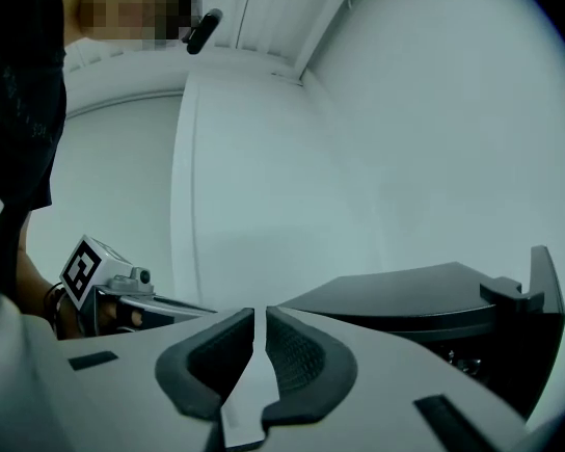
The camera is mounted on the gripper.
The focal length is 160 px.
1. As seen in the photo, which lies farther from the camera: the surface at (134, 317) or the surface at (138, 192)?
The surface at (138, 192).
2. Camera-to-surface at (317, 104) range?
Approx. 111.8 centimeters.
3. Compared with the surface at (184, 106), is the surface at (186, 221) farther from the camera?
No.
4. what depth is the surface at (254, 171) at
Approx. 79.3 centimeters.
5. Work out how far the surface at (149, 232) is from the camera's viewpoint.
Approx. 65.6 centimeters.
